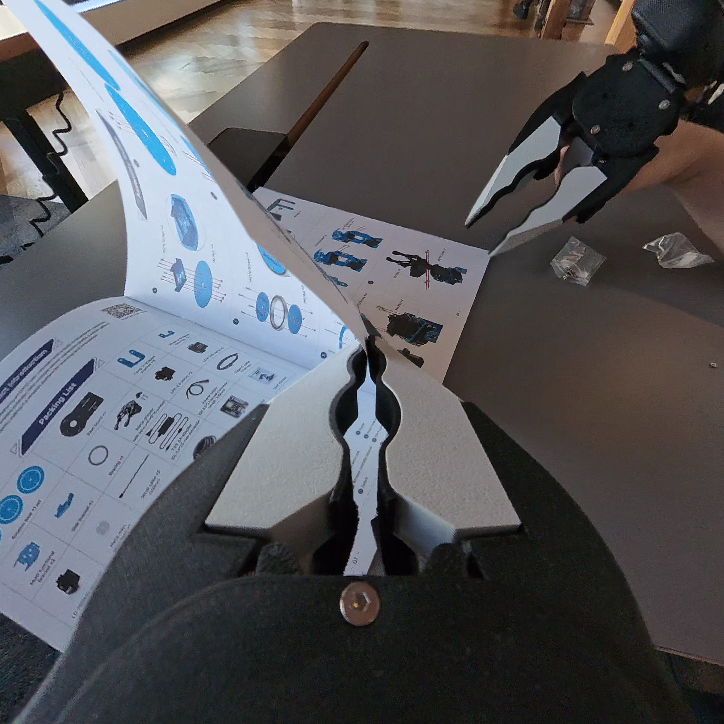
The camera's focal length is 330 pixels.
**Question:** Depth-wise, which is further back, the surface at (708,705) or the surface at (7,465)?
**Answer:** The surface at (708,705)

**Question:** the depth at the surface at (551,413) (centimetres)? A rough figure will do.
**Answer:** About 24 centimeters

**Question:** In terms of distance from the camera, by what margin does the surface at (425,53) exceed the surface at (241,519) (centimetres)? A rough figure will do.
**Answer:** About 69 centimeters

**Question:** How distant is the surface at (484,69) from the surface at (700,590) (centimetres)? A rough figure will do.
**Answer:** About 89 centimeters

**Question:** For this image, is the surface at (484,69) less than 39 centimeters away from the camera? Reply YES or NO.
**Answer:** NO

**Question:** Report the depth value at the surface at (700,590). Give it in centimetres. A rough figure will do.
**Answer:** About 17 centimeters

